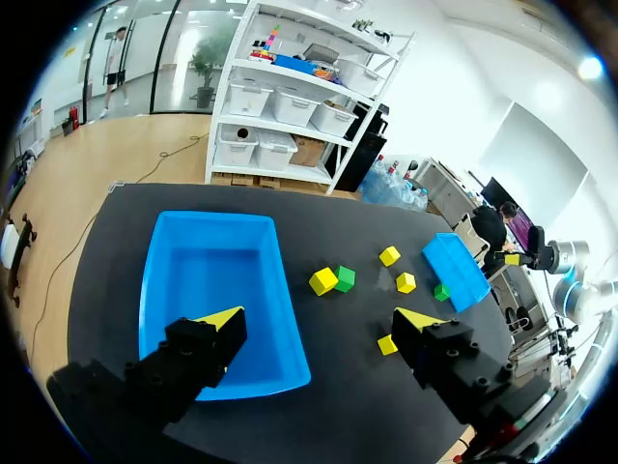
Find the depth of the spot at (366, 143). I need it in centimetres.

Approx. 168.2 cm.

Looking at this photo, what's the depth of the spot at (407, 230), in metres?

Approx. 0.590 m.

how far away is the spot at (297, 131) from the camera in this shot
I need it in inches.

Approx. 51.3 in.

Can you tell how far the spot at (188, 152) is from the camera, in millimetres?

Approx. 1473 mm.

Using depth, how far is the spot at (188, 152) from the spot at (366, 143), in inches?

Approx. 64.6 in.

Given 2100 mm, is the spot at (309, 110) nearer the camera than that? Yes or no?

Yes.

